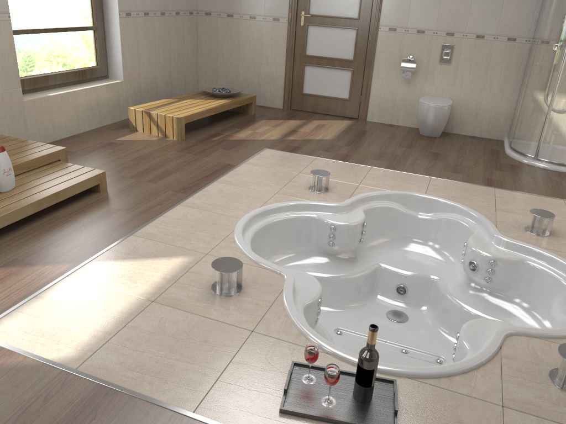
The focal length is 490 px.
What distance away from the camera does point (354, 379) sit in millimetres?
1848

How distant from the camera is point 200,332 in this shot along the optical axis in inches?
81.1

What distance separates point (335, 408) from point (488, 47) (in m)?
4.58

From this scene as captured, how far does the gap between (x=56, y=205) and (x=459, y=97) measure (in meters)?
4.23

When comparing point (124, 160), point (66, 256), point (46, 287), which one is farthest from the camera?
point (124, 160)

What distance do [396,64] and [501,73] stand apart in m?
1.10

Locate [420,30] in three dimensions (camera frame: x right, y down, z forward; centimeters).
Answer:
(147, -196, 526)

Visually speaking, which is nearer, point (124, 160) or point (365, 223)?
point (365, 223)

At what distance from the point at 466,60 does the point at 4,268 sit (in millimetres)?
4739

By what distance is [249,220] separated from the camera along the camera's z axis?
3.08 m

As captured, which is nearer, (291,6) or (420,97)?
(420,97)

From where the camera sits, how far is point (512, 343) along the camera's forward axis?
2123 millimetres

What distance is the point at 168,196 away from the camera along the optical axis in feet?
11.1

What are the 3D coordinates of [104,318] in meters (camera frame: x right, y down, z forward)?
(-0.77, 0.46, 2.10)

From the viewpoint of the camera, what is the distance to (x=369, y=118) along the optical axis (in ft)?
19.1

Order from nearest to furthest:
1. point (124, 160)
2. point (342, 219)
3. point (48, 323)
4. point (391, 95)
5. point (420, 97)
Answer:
1. point (48, 323)
2. point (342, 219)
3. point (124, 160)
4. point (420, 97)
5. point (391, 95)

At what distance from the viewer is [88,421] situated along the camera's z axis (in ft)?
5.28

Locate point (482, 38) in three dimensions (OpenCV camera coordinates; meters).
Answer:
(2.07, -1.80, 5.08)

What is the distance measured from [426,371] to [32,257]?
199cm

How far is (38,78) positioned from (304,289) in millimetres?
3248

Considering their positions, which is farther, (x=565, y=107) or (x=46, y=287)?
(x=565, y=107)

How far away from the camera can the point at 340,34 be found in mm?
5611

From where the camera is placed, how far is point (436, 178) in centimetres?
406
